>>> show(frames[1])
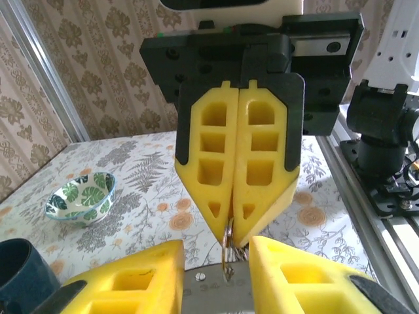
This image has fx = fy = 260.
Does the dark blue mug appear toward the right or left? left
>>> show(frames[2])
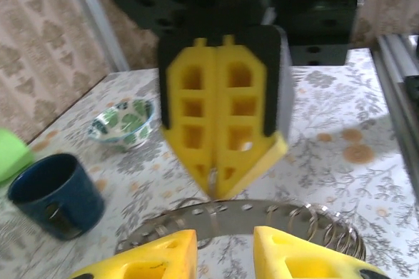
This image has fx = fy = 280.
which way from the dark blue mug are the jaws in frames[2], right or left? right
